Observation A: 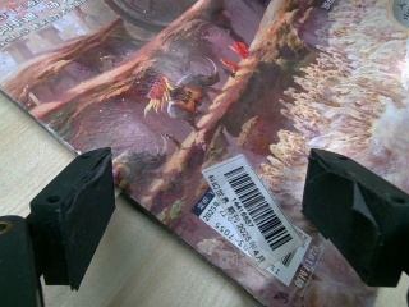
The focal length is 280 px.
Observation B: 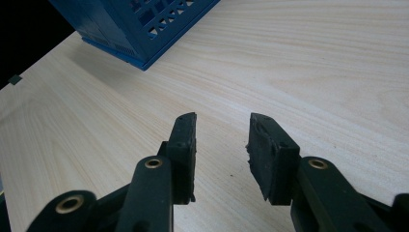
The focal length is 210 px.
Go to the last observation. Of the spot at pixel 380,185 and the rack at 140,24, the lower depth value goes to the spot at pixel 380,185.
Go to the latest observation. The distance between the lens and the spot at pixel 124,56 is 0.294 m.
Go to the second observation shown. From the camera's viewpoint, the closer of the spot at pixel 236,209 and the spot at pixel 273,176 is the spot at pixel 273,176.
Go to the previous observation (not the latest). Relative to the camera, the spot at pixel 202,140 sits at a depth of 0.114 m.
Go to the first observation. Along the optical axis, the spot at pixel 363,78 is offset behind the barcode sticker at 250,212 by 0.045 m.
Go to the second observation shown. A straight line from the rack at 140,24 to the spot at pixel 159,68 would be 0.053 m long.
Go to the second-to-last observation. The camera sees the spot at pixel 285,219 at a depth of 0.103 m.
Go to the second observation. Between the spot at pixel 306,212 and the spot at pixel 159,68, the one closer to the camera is the spot at pixel 306,212.
